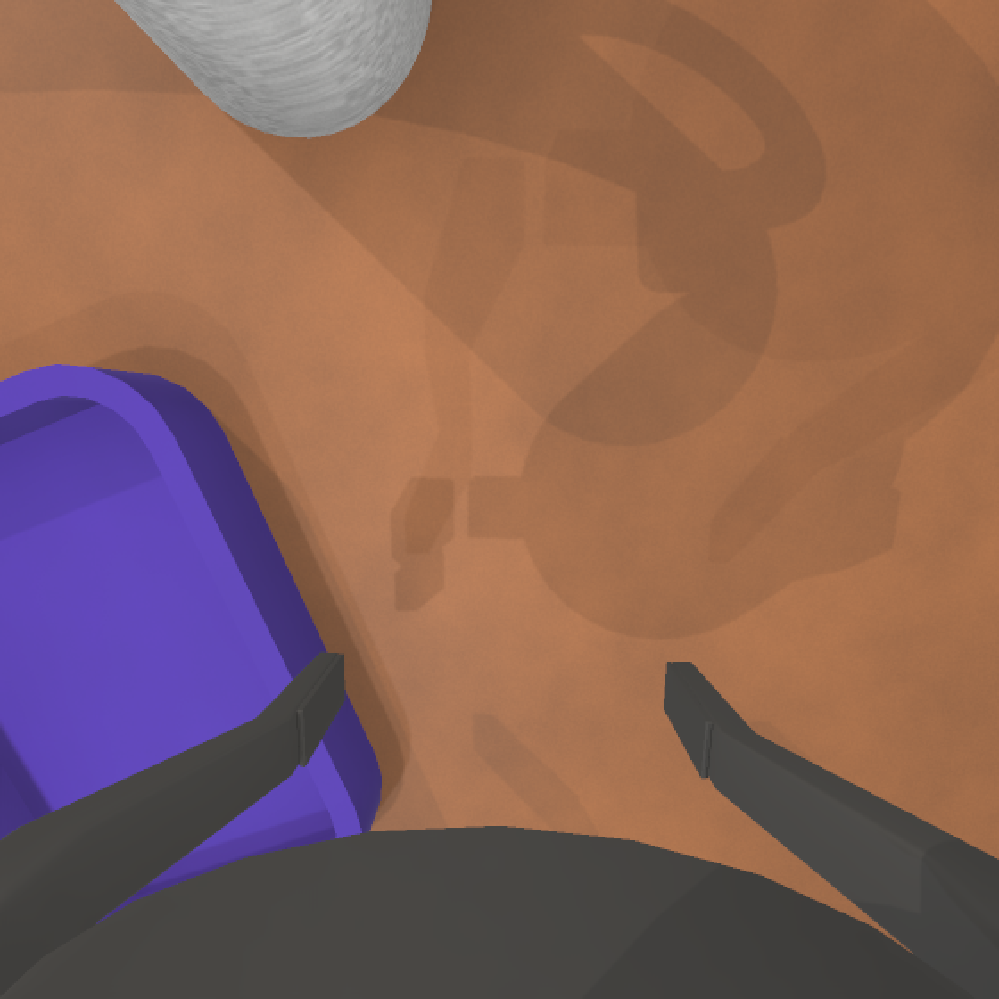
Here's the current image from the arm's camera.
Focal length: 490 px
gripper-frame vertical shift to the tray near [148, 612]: up: 5 millimeters
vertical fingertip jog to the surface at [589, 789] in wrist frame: down: 57 millimeters
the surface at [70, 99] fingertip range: 190 millimeters
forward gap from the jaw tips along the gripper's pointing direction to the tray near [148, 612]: 30 millimeters
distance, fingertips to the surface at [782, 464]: 100 millimeters
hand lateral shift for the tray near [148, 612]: left: 110 millimeters
